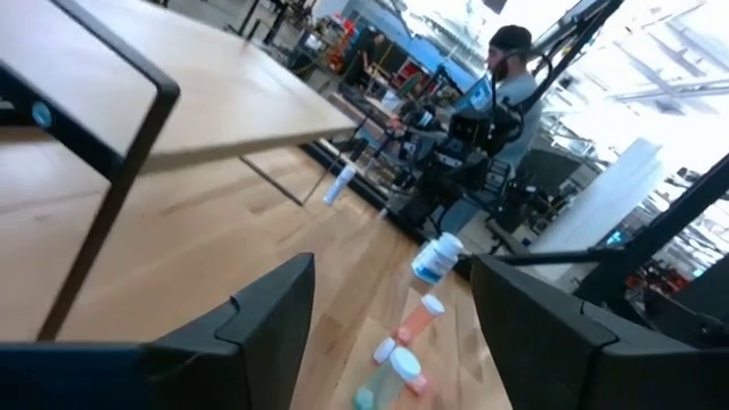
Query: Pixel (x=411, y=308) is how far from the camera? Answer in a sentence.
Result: It's 50.8 centimeters away.
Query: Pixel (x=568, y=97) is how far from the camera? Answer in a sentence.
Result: It's 384.9 centimeters away.
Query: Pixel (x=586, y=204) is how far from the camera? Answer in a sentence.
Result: It's 357.6 centimeters away.
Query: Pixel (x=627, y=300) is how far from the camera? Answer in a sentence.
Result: It's 94.1 centimeters away.
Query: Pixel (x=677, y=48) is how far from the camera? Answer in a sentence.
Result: It's 304.4 centimeters away.
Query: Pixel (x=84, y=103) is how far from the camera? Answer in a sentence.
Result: It's 14.4 centimeters away.
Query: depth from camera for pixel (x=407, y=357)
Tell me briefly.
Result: Looks like 30.0 centimeters.
